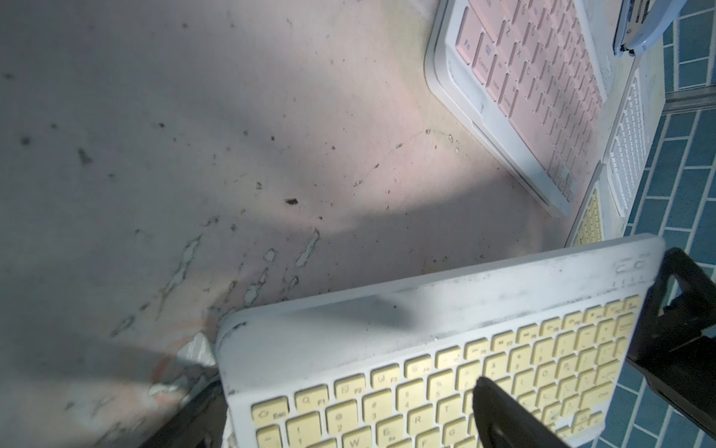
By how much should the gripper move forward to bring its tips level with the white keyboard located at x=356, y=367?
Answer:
0.009 meters.
